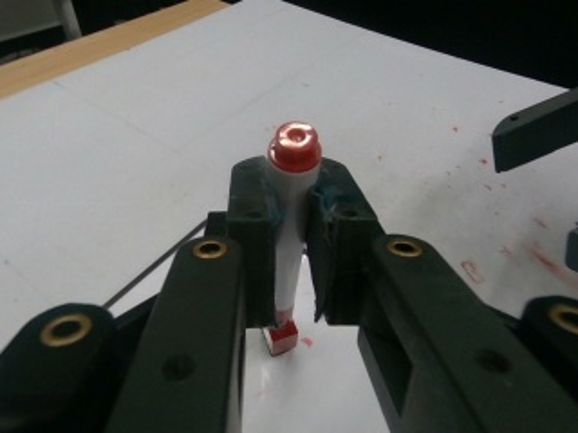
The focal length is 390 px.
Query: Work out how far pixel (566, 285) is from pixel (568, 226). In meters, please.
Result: 0.048
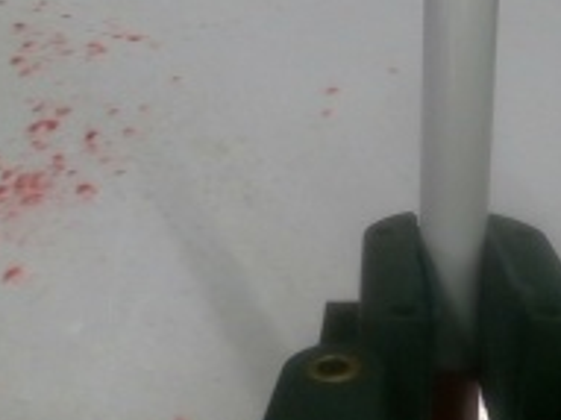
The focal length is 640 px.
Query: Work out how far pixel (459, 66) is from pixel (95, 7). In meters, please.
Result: 0.216
